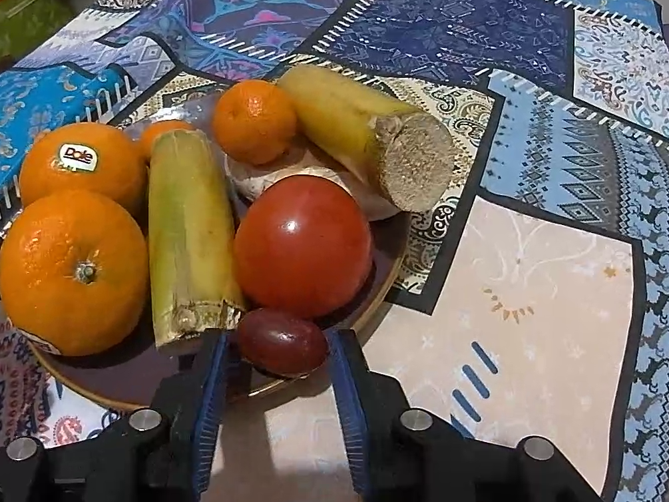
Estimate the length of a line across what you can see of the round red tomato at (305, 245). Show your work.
Actual span ≈ 4.5 cm
Endpoints: (239, 226), (370, 265)
Span in pixels = √((370 − 239)² + (265 − 226)²) = 137 px
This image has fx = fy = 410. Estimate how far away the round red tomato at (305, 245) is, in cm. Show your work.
Distance = focal length × actual span / span in pixels = 410 × 4.5 / 137 = 13.5 cm
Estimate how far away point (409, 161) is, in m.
0.122
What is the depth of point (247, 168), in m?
0.183
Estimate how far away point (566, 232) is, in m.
0.162
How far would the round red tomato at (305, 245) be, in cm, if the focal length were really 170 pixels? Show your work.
Distance = focal length × actual span / span in pixels = 170 × 4.5 / 137 = 5.6 cm
